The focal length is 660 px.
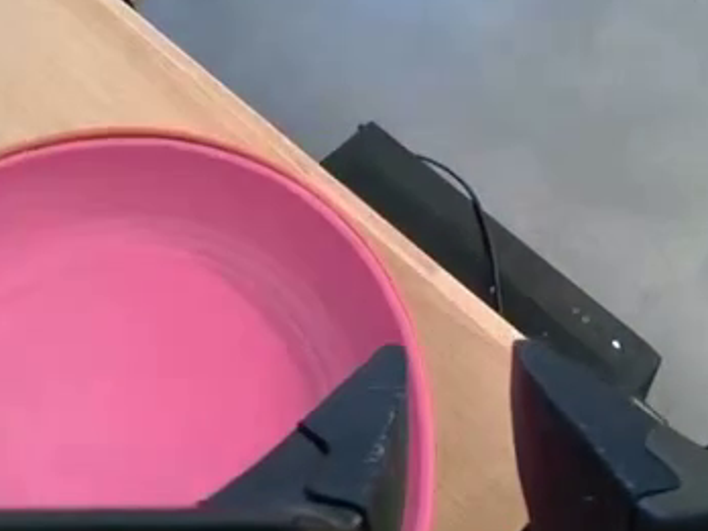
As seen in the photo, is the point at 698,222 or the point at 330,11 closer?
the point at 698,222

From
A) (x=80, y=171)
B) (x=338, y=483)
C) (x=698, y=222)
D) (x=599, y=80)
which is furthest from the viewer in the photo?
(x=599, y=80)

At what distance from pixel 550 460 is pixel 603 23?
165.2 centimetres

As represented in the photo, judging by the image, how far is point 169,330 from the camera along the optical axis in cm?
20.4

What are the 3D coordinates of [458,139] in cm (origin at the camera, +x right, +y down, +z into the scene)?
(22.9, -27.4, 141.9)

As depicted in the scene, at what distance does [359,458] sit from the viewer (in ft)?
0.22

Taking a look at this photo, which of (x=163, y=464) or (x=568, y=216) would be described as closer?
(x=163, y=464)

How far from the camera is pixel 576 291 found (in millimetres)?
745

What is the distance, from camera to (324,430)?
0.07m

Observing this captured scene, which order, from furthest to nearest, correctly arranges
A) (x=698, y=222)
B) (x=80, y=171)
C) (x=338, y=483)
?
(x=698, y=222)
(x=80, y=171)
(x=338, y=483)

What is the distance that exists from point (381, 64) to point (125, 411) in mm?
1432

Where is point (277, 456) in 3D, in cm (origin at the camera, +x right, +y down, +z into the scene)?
(-0.8, 2.0, 6.9)

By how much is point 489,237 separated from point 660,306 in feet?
2.02

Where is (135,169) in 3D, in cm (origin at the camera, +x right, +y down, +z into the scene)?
(-6.9, -3.0, 21.4)

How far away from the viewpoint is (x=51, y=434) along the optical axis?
19.6 centimetres

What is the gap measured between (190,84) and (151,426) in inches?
5.24

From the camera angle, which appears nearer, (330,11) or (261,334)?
(261,334)

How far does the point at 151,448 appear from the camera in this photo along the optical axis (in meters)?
0.19

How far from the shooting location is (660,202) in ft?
4.29

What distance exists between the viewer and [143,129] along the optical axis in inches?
8.39

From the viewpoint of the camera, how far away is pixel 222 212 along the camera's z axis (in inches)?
8.16

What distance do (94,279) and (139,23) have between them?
13.1 centimetres

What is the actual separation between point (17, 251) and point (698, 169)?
1.40 meters
